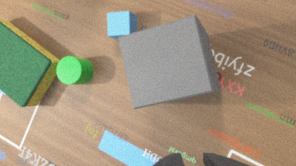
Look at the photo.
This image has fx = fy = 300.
> The sponge at column 13, row 62 within 11 cm of the fingers' ends? (Y/N)
N
> hmm, the cylinder... left of my hand or right? Tell me briefly.
Left.
> Going by the picture from the wrist, should the gripper shift up or shift down to point at the block at column 169, row 63? Answer in a sentence.
It's up.
> The cube at column 121, row 24, left or right of the fingertips, and how much? Tell me briefly.
About 4.9 cm left.
> What lateral offset do the fingertips have to make up to be aligned with the block at column 169, row 63? Tell me briefly.
For the block at column 169, row 63: 0.5 cm left.
